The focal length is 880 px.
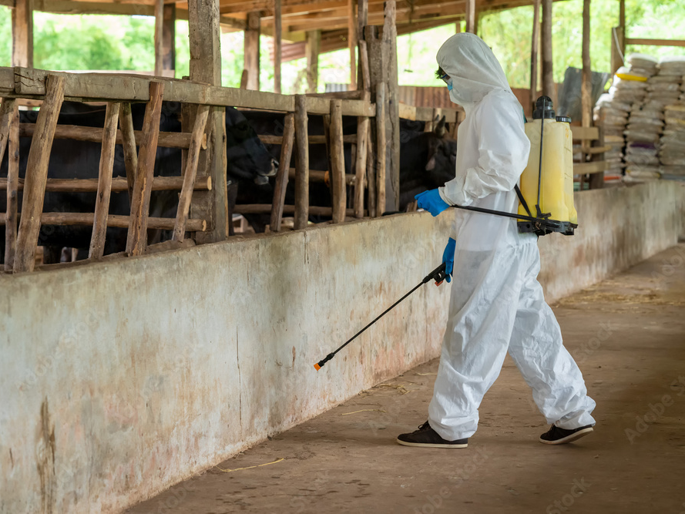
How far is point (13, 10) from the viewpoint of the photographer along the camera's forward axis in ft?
37.1

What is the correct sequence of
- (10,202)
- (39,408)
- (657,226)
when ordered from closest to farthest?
(39,408) < (10,202) < (657,226)

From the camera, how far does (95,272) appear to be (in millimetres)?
3408

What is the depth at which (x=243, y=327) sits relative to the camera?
4.40 meters

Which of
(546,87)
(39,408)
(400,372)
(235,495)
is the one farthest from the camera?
(546,87)

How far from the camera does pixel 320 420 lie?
16.4ft

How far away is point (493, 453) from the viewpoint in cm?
433

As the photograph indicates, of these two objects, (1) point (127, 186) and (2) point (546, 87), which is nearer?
(1) point (127, 186)

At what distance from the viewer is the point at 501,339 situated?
430 cm

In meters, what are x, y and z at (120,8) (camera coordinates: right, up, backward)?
(-3.33, 3.73, -13.25)

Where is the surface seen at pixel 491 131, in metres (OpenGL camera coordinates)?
(0.73, 0.61, -4.28)

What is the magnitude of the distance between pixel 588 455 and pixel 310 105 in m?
2.99

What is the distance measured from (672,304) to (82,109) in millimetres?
6136

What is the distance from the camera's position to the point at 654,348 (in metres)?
6.95

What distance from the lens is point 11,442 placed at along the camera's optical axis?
3016 mm

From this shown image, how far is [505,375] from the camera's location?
242 inches

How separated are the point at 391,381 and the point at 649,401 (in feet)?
5.45

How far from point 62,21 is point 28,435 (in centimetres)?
2508

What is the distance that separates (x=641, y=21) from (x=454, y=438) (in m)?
30.5

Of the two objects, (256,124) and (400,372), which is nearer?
(400,372)

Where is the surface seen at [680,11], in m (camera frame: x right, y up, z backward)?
(11.91, 8.62, -30.80)

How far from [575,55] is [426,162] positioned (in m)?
25.0
